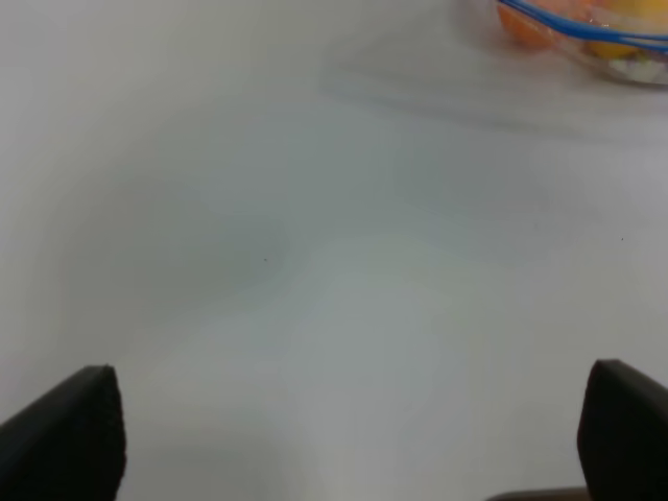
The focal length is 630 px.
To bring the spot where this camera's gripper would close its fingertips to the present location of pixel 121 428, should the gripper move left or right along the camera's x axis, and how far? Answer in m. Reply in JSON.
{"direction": "left", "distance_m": 0.045}

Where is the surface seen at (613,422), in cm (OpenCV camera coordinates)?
(4.8, 2.9, 11.1)

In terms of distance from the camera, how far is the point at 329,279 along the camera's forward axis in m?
0.42

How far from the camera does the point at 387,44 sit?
0.57 m

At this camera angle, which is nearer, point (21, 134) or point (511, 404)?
point (511, 404)

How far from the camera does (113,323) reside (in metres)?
0.39

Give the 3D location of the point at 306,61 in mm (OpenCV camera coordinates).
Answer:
(-29, -167, 549)

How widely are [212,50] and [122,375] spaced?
12.00 inches

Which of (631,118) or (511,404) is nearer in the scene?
(511,404)

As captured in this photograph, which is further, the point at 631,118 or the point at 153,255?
the point at 631,118

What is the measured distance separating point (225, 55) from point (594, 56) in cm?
31.7

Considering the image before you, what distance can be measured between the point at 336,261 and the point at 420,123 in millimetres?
153

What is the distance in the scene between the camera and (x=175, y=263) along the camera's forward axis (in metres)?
0.42

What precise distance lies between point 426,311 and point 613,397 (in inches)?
11.70

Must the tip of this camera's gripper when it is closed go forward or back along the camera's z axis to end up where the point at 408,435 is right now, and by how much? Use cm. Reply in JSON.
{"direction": "forward", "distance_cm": 23.5}

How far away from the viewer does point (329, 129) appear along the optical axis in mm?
501

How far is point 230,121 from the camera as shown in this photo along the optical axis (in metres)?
0.50

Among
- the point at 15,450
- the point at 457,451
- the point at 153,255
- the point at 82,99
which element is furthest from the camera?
the point at 82,99

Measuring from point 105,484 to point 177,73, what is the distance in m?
0.47

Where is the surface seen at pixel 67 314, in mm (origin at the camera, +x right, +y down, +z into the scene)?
(-169, 37, 395)

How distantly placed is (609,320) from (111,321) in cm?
31.5

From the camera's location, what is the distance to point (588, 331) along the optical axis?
0.41 meters

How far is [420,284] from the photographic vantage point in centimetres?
42.0

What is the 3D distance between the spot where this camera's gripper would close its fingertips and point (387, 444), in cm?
24.5

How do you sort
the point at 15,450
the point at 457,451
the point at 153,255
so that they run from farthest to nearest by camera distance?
the point at 153,255 → the point at 457,451 → the point at 15,450

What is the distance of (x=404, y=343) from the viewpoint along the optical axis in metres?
0.39

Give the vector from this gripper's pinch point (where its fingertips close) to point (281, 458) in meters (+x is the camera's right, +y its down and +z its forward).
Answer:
(-0.035, 0.082, 0.224)
